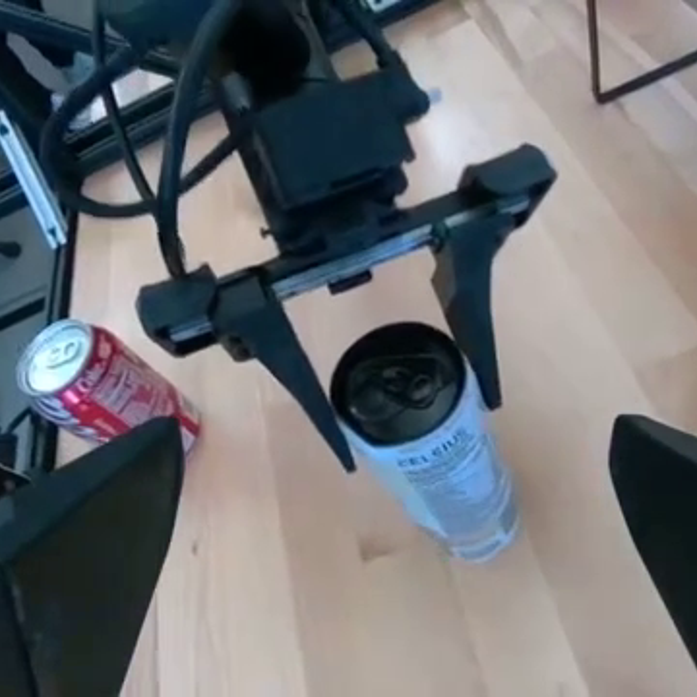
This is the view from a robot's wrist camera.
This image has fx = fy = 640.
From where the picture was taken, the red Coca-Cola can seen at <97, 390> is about 37.8 cm away.
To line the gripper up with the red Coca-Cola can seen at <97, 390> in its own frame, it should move 15.7 cm to the left and 9.9 cm down.
